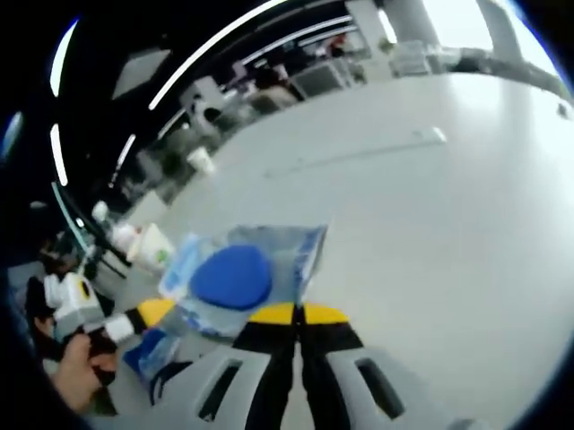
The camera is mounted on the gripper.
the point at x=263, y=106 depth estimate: 178 centimeters
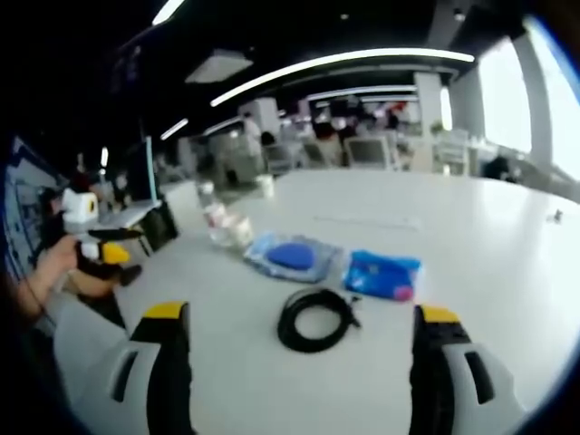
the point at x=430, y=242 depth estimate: 36 centimeters
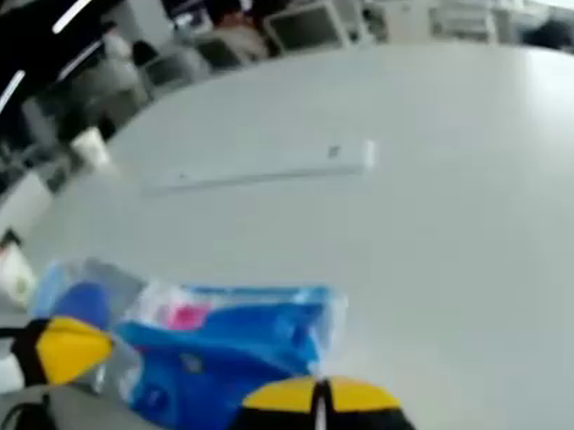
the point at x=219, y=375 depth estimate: 13 centimeters
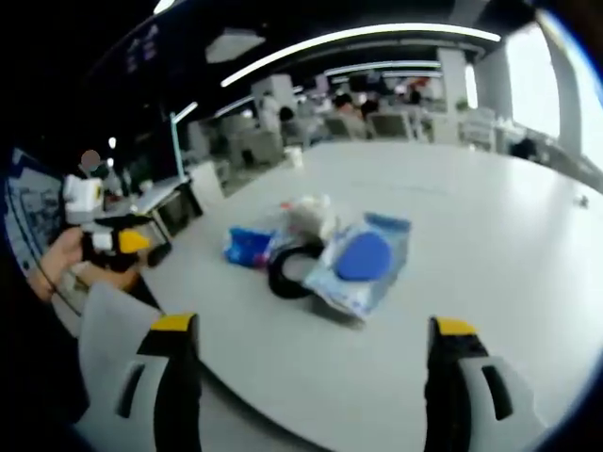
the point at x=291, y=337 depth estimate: 23 centimeters
